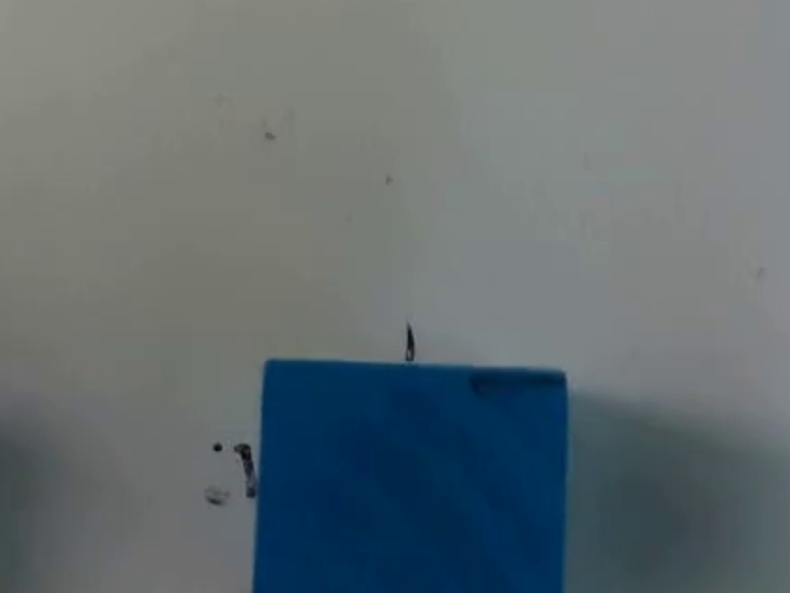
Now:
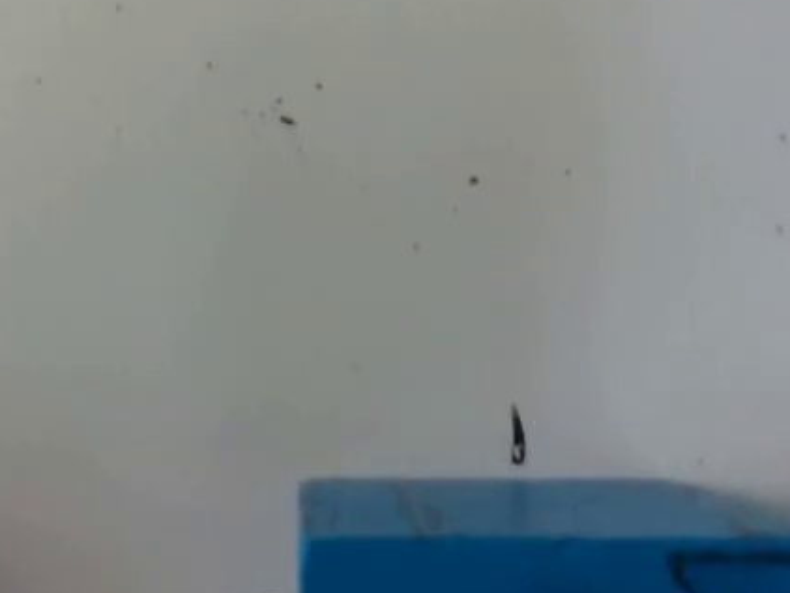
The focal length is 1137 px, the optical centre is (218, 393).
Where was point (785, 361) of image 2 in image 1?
[580, 301]
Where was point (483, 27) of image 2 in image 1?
[398, 78]
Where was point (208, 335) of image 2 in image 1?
[211, 270]
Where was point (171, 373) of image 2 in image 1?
[185, 294]
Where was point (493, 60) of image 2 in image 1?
[403, 100]
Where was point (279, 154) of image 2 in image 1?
[263, 154]
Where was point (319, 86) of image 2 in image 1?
[290, 111]
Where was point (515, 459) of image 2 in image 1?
[407, 358]
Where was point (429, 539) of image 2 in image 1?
[337, 363]
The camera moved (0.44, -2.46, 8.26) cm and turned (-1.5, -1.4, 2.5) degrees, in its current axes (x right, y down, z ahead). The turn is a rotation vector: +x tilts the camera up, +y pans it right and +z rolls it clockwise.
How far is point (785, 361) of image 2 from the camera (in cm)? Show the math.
Same point in image 1: (580, 301)
Lens distortion: too large to triangulate
Depth ≈ 15.4 cm
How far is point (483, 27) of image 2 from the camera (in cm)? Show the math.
Same point in image 1: (398, 78)
Lens distortion: small
With the camera's turn undone = (398, 78) rotated by (1.5, 1.4, -2.5) degrees = (413, 36)
Disparity in x = 413 − 483 = -70 px
Pixels from centre = 413 − 218 = 195 px
Depth = (focal length × move right − pixels from centre × move ahead) ÷ disparity = (1137 × 0.44 − 195 × 8.26) ÷ (-70) = (500.28 − 1610.7) ÷ (-70) = -1110.42 ÷ (-70) = 15.9 cm
